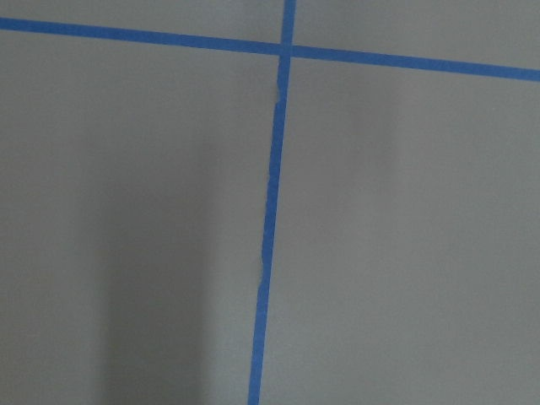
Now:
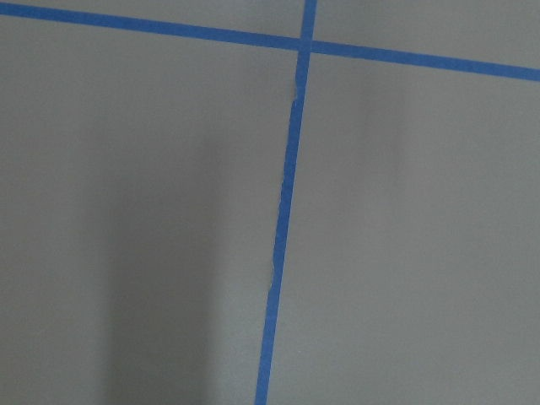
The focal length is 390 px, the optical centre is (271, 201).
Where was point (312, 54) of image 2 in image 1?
[293, 58]
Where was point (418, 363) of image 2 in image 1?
[406, 352]
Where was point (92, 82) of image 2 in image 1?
[82, 91]
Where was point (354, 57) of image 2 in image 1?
[333, 60]
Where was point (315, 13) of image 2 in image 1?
[295, 19]
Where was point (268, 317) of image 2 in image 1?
[259, 312]
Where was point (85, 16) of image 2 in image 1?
[74, 28]
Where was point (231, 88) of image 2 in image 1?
[216, 92]
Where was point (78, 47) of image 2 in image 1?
[68, 58]
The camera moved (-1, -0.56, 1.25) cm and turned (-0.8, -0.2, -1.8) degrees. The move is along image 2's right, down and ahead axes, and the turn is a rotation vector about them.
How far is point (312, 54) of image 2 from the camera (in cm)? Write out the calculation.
Same point in image 1: (293, 58)
Lens distortion: small
Corrected for the turn = (293, 58) rotated by (0.8, 0.2, 1.8) degrees = (299, 53)
Disparity in x = 299 − 312 = -13 px
Pixels from centre = 299 − 271 = 28 px
Depth = (focal length × move right − pixels from centre × move ahead) / disparity = (390 × (-1) − 28 × 1.25) / (-13) = (-390 − 35) / (-13) = -425 / (-13) = 32.7 cm
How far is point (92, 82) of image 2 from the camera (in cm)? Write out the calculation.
Same point in image 1: (82, 91)
Lens distortion: small
Corrected for the turn = (82, 91) rotated by (0.8, 0.2, 1.8) degrees = (87, 79)
Disparity in x = 87 − 92 = -5 px, too small to triangulate
Depth by eye ≈ 31.8 cm
